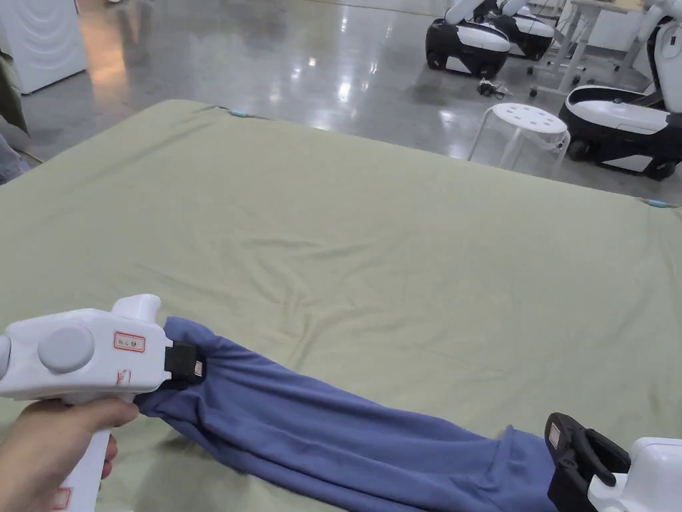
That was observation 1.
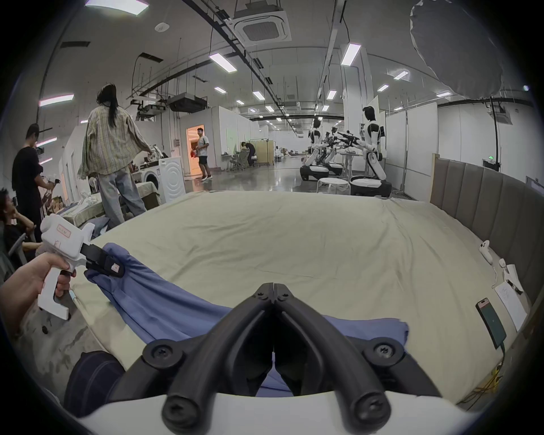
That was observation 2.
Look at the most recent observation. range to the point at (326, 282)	33.1 centimetres
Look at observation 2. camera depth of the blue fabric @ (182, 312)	25.2 centimetres
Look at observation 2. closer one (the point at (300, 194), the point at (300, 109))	the point at (300, 194)
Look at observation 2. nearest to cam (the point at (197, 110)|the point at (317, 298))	the point at (317, 298)
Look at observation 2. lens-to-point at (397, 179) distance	284.3 centimetres
